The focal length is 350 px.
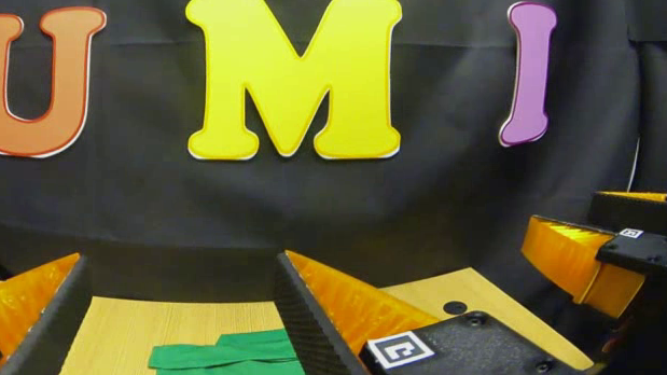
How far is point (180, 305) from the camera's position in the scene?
22.46 inches

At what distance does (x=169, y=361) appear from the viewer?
1.459 feet

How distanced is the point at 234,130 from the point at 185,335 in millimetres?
402

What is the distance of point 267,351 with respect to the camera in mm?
501

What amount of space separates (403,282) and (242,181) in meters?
0.443

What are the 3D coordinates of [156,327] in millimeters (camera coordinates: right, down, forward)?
(-274, 297, 513)

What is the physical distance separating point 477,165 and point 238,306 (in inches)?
21.00

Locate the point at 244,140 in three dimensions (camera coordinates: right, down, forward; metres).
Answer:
(-0.128, -0.076, 0.478)

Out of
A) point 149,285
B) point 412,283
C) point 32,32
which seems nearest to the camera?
point 32,32

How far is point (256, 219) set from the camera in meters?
0.529

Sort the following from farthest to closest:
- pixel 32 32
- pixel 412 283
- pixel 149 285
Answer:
pixel 412 283 > pixel 149 285 > pixel 32 32

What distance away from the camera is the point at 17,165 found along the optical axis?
1.214 feet

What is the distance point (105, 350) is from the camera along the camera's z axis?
427 mm

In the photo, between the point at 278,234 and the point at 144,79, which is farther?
the point at 278,234

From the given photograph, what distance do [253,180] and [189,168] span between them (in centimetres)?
9.9

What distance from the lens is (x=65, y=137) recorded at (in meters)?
0.385

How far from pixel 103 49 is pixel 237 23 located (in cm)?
20.0

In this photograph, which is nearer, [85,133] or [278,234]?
[85,133]

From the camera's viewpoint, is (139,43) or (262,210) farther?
(262,210)

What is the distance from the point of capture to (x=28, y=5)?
292mm

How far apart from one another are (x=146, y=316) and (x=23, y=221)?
29.4 cm

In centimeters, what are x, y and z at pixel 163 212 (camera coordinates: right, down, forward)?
(-25.0, 5.0, 47.4)

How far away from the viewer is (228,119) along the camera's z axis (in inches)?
17.99
